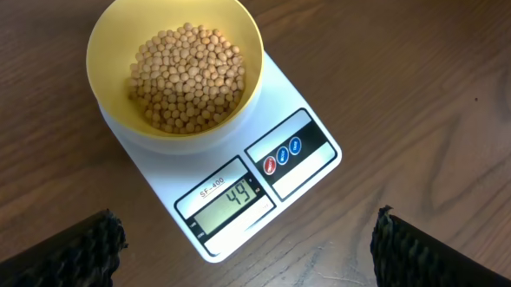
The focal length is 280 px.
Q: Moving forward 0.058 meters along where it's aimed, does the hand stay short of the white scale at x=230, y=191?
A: yes
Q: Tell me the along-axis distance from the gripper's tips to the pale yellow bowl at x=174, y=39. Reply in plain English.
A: Approximately 0.174 meters.
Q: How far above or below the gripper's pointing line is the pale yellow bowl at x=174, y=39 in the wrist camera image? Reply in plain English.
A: Moving 0.038 meters up aligns it.
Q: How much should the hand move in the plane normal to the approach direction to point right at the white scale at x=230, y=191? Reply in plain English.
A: Shift 0.016 meters left and 0.077 meters down.
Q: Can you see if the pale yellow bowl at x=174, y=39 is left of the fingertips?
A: yes
